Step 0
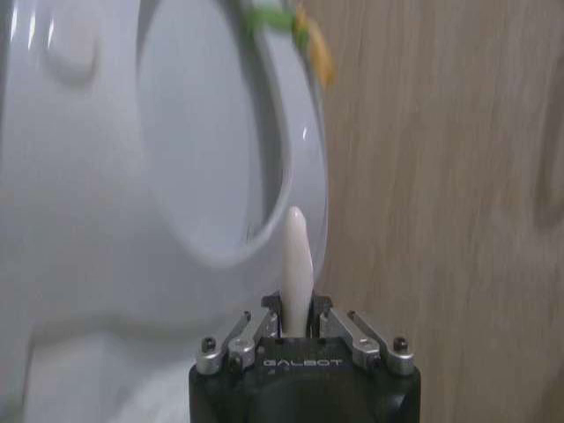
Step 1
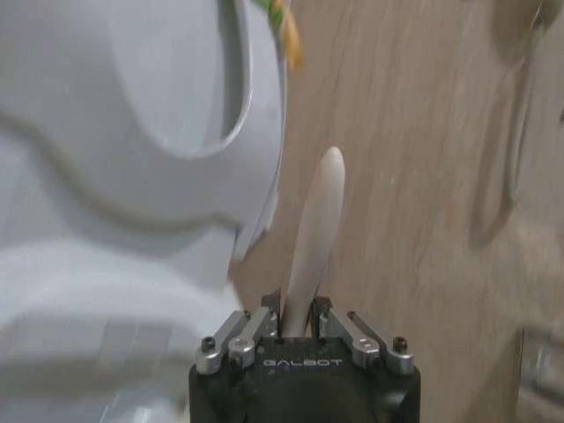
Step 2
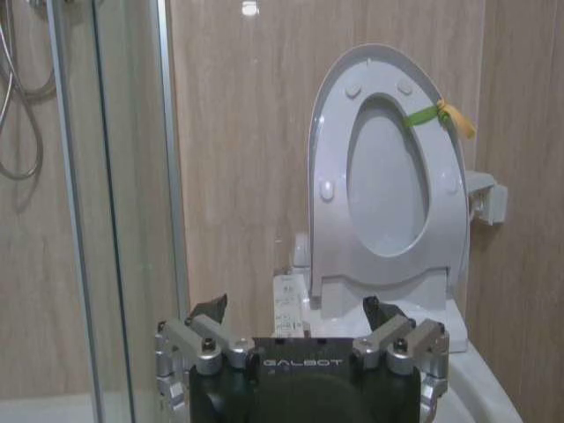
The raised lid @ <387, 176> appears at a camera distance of 751 mm.
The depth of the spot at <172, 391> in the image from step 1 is 364 mm.
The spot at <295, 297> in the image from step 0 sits 185 mm from the camera.
